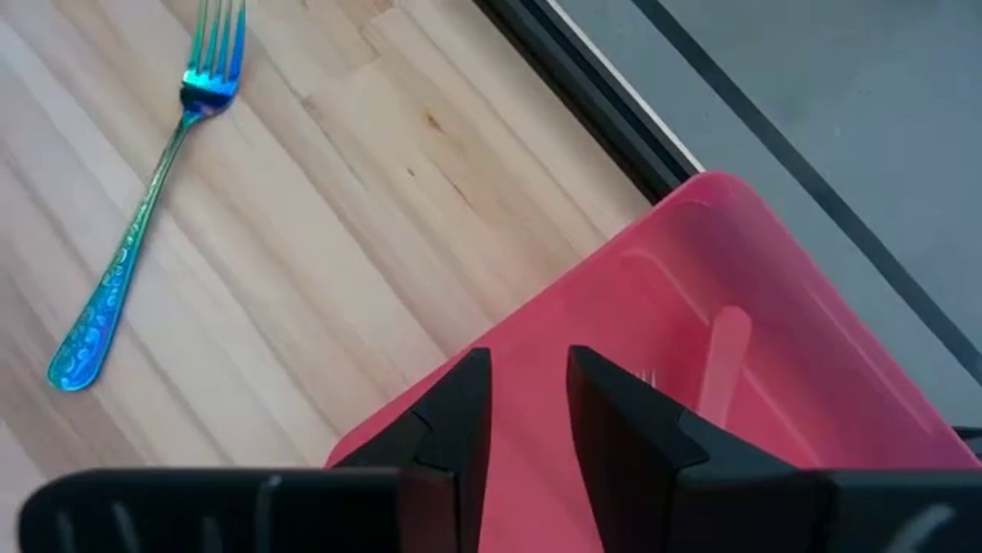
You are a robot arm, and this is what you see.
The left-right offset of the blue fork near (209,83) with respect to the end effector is 5 inches left.
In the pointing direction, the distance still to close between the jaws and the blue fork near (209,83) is 6 inches.
